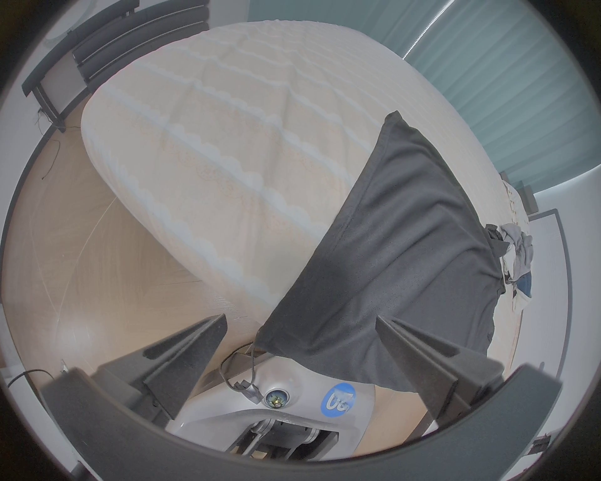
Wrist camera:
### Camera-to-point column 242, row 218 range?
0.139 m

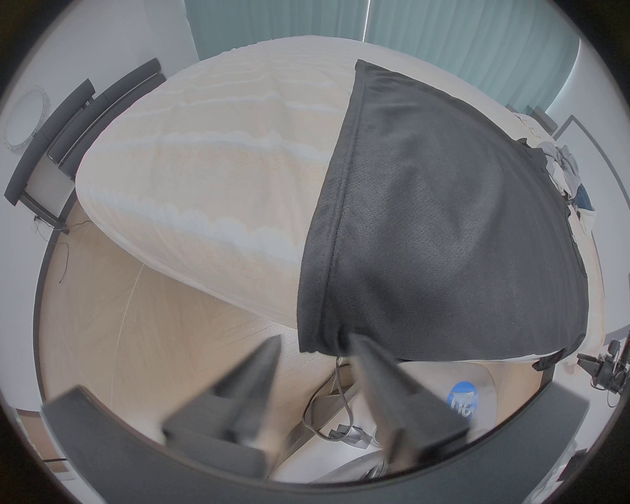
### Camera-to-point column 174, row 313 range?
0.454 m

